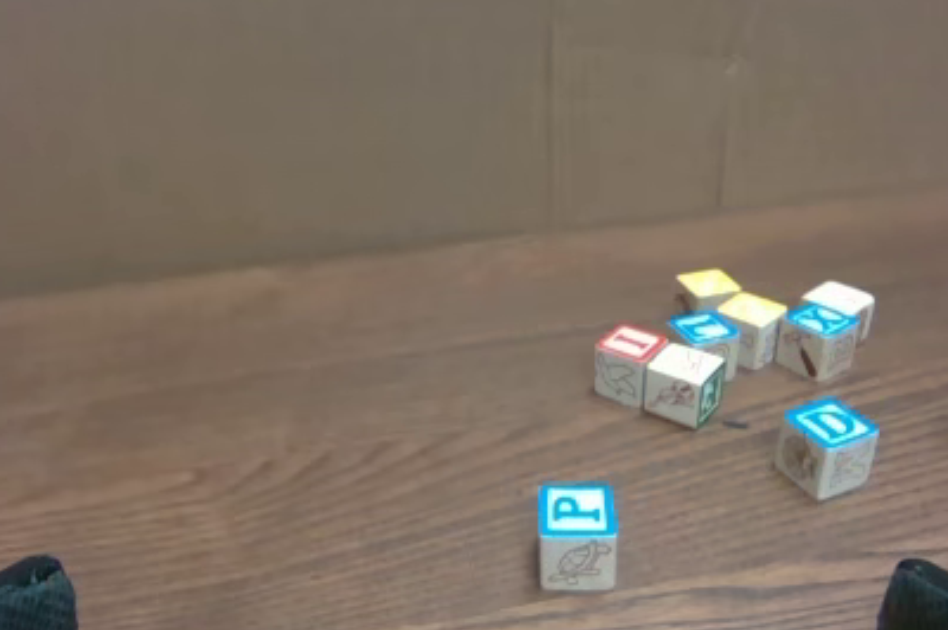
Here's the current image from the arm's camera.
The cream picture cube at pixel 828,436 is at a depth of 33.8 centimetres.
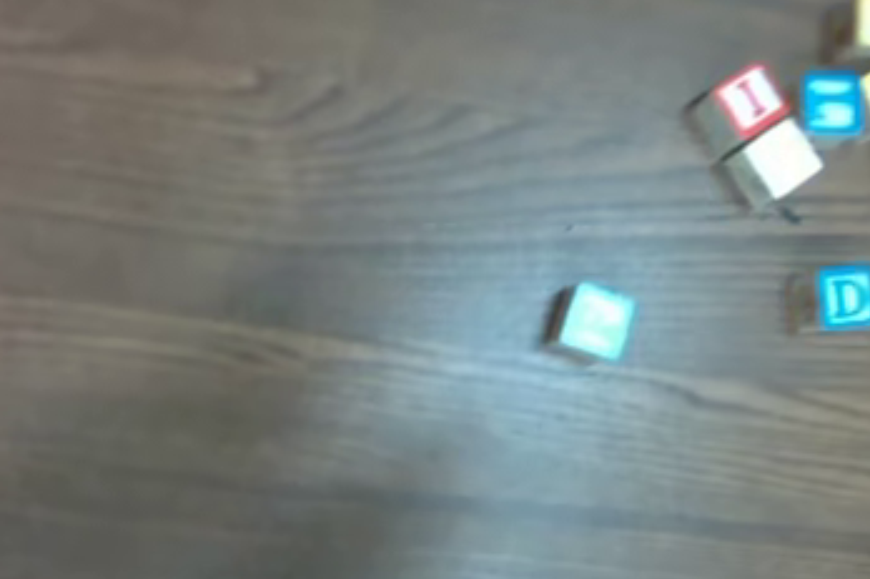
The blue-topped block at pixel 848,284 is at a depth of 40.8 centimetres.
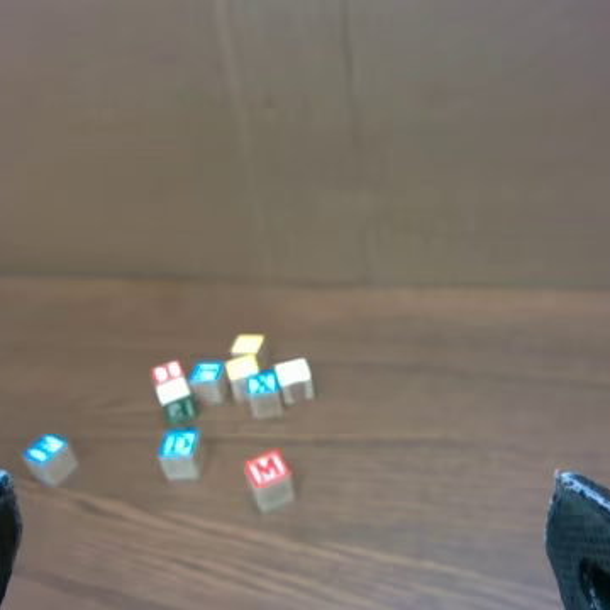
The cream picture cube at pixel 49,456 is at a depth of 49.2 centimetres.
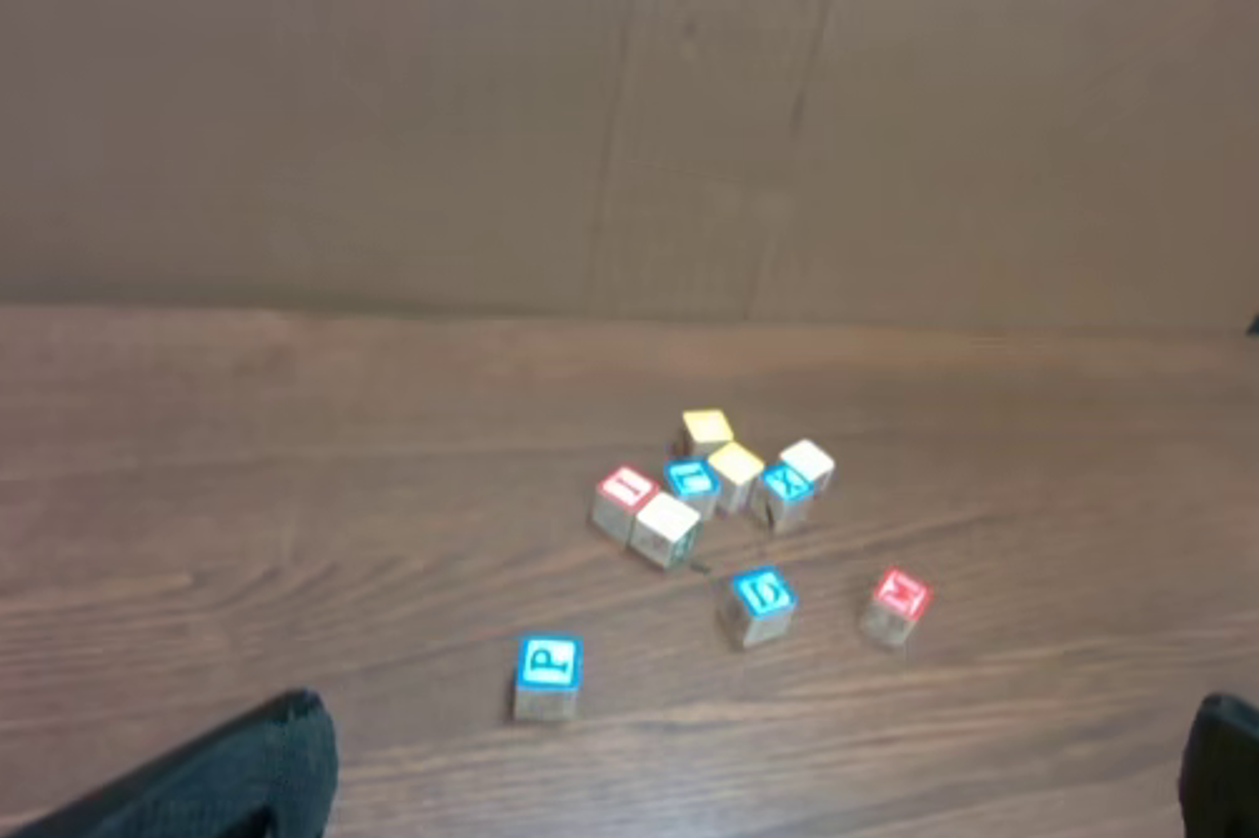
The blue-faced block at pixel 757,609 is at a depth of 46.1 centimetres.
